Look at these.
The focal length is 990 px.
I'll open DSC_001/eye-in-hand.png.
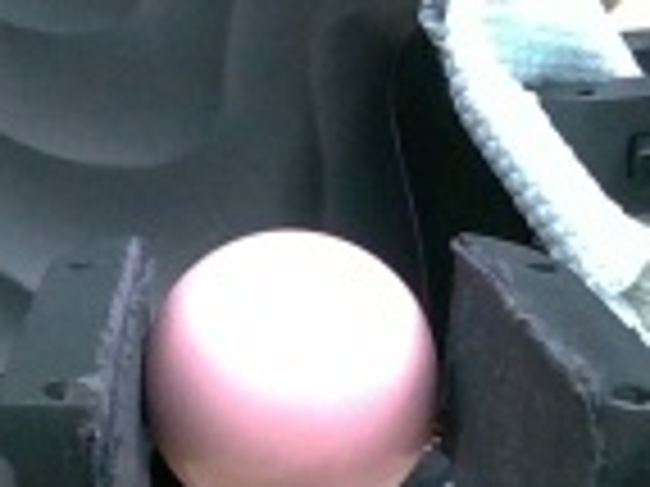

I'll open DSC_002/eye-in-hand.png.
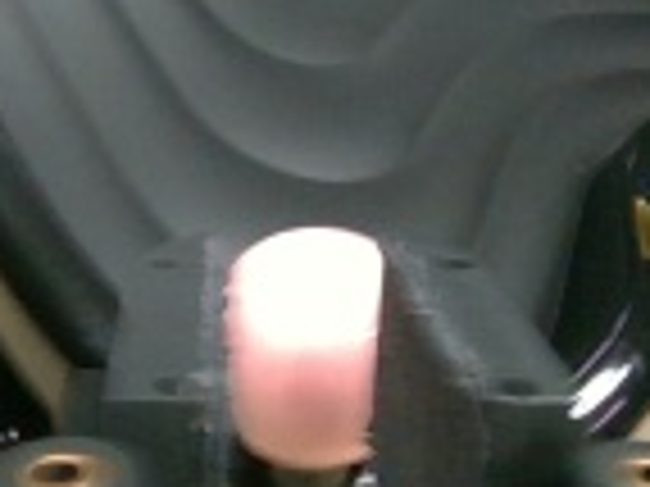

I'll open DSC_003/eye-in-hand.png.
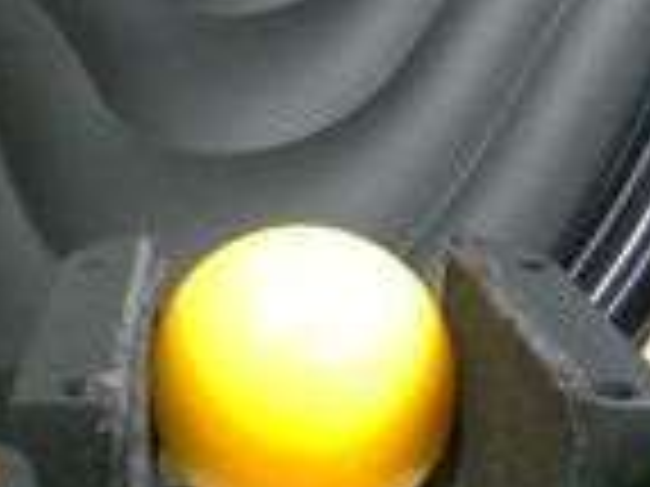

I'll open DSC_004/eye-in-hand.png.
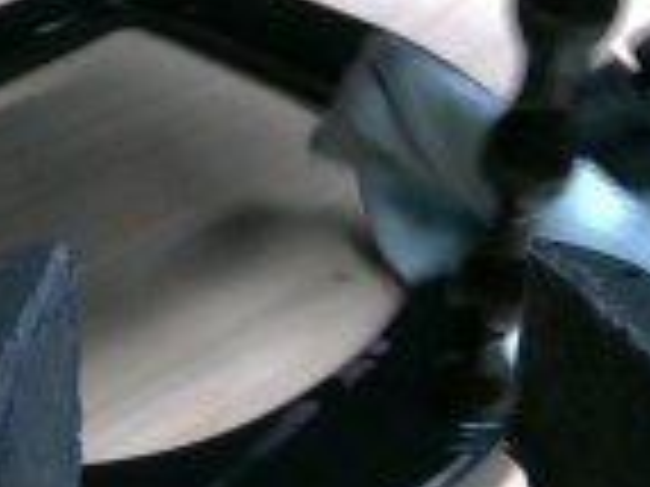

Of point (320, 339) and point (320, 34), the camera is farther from point (320, 34).
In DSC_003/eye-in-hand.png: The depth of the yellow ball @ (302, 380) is 88 millimetres.
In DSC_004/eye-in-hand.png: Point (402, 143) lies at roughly 240 millimetres from the camera.
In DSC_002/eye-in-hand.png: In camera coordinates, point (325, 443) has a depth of 112 millimetres.
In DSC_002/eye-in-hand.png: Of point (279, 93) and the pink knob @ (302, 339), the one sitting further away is point (279, 93).
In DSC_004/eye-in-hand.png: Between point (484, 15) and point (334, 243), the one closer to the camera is point (334, 243).
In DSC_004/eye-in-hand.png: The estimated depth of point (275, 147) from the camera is 307 millimetres.
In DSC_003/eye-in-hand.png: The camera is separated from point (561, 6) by 171 millimetres.
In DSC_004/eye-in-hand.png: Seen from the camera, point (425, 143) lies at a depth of 233 millimetres.
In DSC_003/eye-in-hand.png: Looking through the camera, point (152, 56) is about 166 millimetres away.
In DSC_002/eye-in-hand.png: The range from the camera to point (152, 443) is 76 millimetres.
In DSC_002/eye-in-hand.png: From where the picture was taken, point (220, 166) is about 177 millimetres away.
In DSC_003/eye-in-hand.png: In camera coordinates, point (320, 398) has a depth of 87 millimetres.
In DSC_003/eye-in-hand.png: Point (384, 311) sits 94 millimetres from the camera.
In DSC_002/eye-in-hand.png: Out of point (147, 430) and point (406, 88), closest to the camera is point (147, 430).
